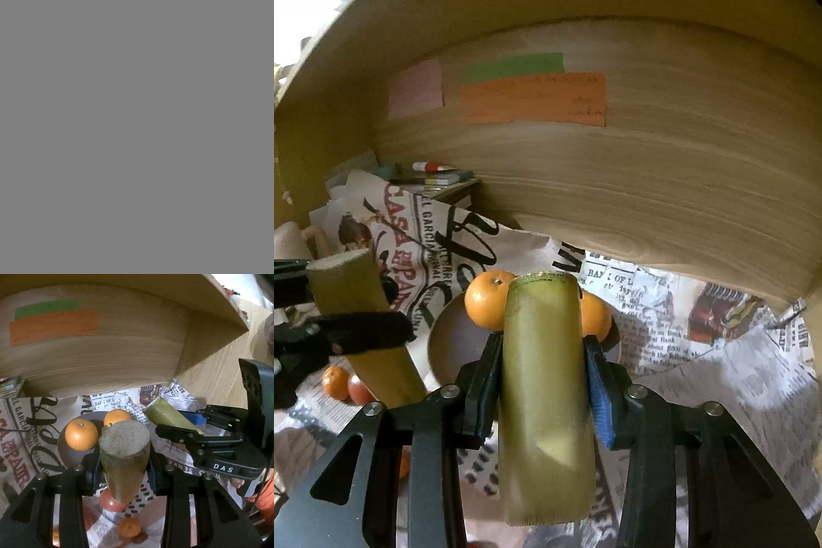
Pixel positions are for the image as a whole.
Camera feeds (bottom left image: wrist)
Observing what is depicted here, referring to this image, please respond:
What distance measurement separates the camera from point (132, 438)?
0.091m

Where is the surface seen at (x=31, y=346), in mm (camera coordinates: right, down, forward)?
(-223, -140, 183)

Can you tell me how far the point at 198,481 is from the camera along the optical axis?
69mm

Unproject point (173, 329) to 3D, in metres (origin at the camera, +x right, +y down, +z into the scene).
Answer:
(0.123, -0.260, 0.343)

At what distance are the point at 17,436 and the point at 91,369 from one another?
9.36 inches

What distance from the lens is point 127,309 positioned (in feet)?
0.797

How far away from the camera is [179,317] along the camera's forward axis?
321 mm

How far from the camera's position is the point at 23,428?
172mm

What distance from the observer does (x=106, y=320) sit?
24.2cm

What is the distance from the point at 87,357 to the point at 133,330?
0.137 m

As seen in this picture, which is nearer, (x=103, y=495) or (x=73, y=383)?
(x=103, y=495)

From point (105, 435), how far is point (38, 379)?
27.2cm

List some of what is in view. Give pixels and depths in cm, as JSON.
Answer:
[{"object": "tomato", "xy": [111, 503], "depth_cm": 15.1}, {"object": "brown plate", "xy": [66, 453], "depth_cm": 21.2}]

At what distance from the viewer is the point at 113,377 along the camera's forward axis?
359mm

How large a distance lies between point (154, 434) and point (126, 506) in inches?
7.57

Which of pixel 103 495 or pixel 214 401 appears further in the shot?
pixel 214 401

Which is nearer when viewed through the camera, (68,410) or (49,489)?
(49,489)

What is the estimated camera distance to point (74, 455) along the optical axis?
22.1 cm
